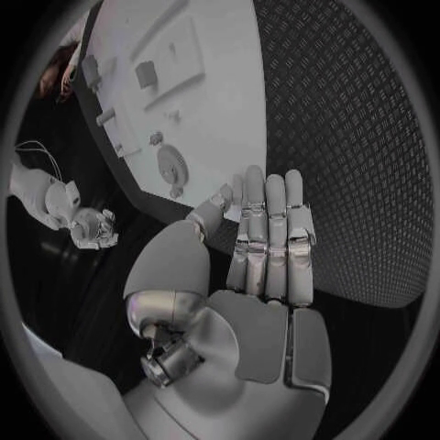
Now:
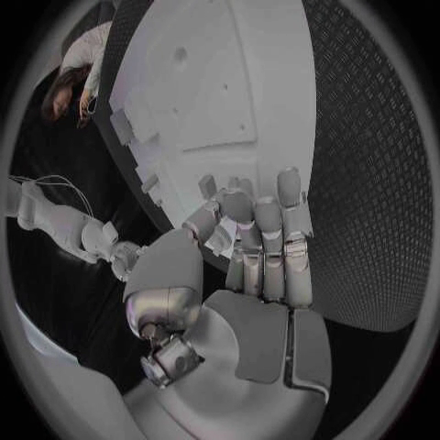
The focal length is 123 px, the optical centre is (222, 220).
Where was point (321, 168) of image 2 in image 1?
moved
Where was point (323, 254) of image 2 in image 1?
[312, 143]
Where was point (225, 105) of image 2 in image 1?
out of view
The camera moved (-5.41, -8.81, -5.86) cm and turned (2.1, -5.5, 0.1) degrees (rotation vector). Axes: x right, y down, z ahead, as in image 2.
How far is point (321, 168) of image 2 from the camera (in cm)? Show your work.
Same point in image 1: it moved, so can't triangulate
Depth by eye: about 8.5 cm
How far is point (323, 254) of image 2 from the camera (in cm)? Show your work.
Same point in image 1: (312, 143)
Lens distortion: too large to triangulate
Depth by eye: about 13.5 cm
